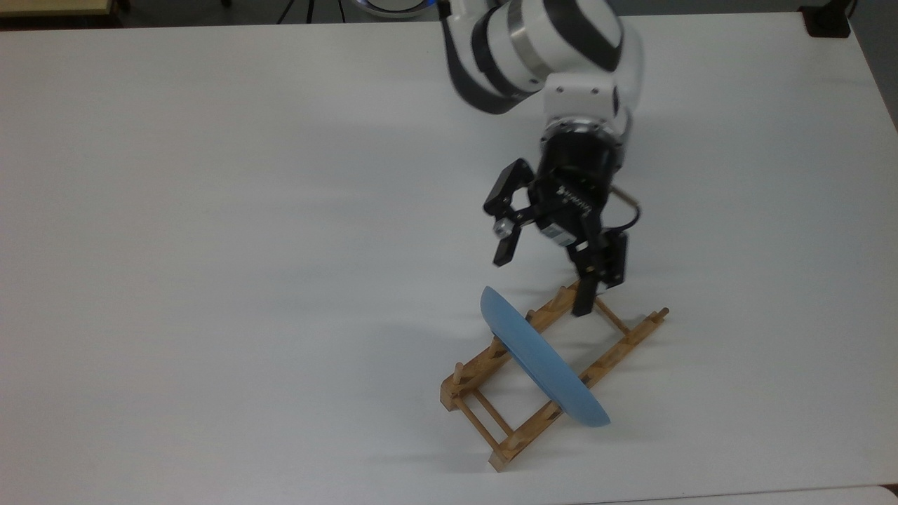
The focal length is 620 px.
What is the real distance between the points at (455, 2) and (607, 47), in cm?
18.0
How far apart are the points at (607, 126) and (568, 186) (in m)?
0.073
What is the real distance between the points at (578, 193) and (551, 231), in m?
0.051
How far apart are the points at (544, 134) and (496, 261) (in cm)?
17.1
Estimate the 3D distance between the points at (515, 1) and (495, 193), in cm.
21.5
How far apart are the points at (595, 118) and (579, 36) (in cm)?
8.3
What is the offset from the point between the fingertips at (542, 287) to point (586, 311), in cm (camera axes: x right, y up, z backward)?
4.1, -2.1, -0.6
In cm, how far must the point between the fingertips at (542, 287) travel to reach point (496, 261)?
4.9
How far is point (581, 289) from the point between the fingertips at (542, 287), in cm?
4.9
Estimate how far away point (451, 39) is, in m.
0.704
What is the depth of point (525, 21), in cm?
62.0
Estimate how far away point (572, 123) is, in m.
0.620
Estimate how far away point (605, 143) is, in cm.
62.2
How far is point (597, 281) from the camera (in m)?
0.577
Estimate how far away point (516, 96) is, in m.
0.691
